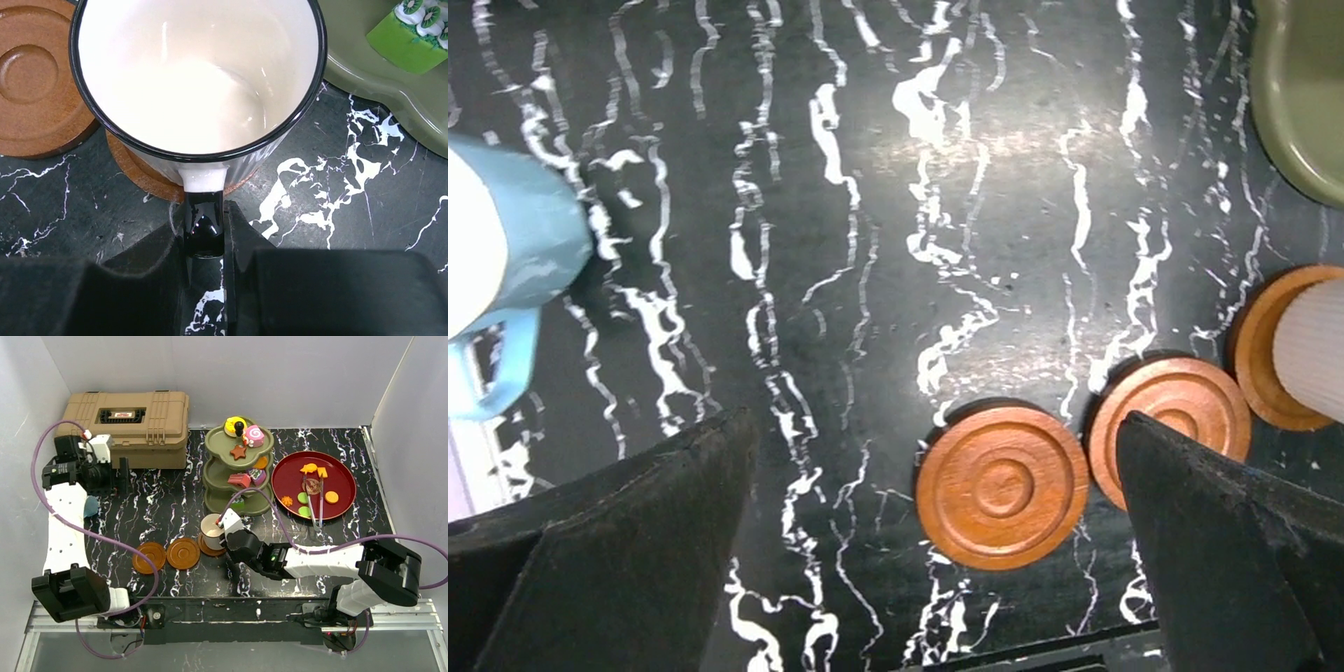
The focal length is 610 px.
The lateral move that lines the hand up with the white-and-blue cup at pixel (459,237) is 169 mm to the left.
The forward offset of the white-and-blue cup at pixel (459,237) from the gripper's fingertips along the approach axis is 81 mm.
